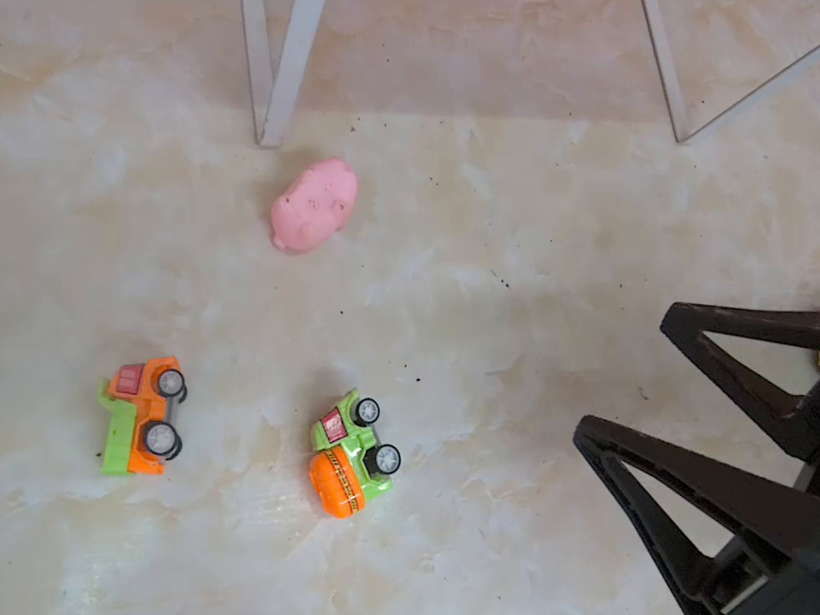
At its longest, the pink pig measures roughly two inches.
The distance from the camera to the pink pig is eleven inches.
